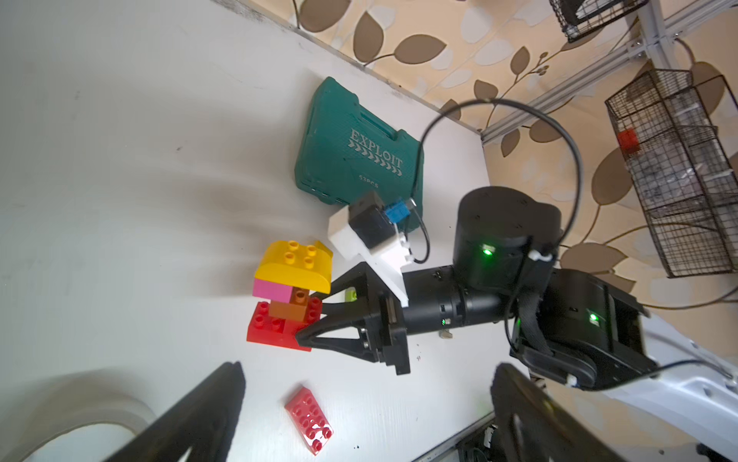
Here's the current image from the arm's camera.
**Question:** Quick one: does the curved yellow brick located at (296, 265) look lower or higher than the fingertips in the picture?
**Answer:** Higher.

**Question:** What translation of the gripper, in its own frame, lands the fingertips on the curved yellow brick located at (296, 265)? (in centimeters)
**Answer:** 6.5 cm to the left, 4.3 cm down, 13.2 cm forward.

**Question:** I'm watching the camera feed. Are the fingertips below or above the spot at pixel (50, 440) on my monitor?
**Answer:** Above.

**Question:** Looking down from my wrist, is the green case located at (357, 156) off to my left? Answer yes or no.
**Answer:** Yes.

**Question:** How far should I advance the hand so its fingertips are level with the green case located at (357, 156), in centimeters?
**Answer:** 37.0 cm.

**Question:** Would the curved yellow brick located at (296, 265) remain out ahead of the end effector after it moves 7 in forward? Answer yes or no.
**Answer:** No.

